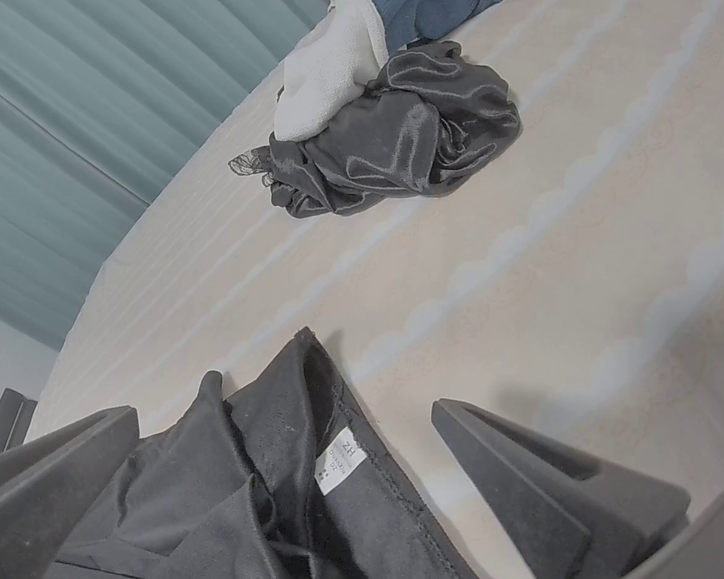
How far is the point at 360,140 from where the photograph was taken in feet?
0.76

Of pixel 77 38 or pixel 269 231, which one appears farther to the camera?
pixel 77 38

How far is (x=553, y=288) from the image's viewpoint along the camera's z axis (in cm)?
14.3

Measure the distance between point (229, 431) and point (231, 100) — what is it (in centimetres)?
152.5

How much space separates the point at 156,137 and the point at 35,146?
65.7 centimetres

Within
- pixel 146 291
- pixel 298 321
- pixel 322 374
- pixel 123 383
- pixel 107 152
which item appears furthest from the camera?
pixel 107 152

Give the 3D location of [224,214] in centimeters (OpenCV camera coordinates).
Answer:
(-20.4, -11.2, 44.3)

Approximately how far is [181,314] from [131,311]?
0.840 feet

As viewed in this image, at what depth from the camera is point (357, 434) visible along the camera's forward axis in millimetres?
149

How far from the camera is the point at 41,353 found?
1.63 meters

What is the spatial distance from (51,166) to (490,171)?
187.2 cm

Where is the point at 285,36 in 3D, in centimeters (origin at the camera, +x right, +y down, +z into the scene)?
(-28.7, -113.0, 115.2)

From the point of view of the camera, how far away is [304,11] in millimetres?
1112

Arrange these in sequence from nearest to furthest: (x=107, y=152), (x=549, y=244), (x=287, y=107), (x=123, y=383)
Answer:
(x=549, y=244) → (x=287, y=107) → (x=123, y=383) → (x=107, y=152)

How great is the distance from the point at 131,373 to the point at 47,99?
1.55m

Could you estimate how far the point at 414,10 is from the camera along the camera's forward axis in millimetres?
265

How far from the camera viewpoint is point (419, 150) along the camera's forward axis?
0.20 metres

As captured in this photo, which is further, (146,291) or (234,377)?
(146,291)

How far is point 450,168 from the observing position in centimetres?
20.4

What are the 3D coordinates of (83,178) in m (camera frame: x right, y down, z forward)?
(-1.372, -0.536, 1.147)

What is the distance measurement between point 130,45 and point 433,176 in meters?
1.56

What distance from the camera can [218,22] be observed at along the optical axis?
1.00 m

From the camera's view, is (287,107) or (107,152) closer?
(287,107)
